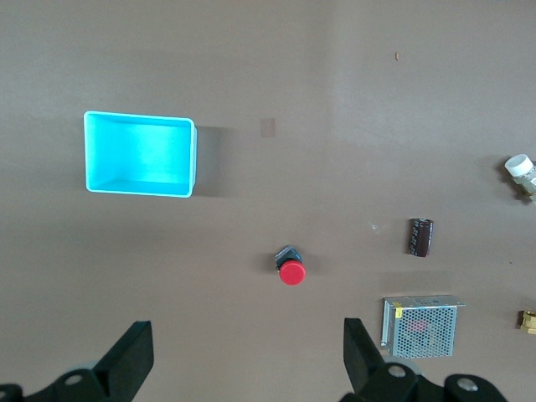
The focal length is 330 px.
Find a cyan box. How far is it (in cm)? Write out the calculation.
Pixel: (191, 154)
Endpoints: (85, 151), (196, 158)
Span in the image = √((196 - 85)² + (158 - 151)²) = 111 px
Actual span ≈ 15.0 cm
Depth = focal length × actual span / span in the image = 330 × 15.0 / 111 = 44.6 cm
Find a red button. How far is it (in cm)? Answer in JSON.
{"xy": [292, 271], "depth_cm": 48.5}
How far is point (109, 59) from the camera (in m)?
0.481
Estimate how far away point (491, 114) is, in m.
0.533
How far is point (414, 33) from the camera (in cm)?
50.2
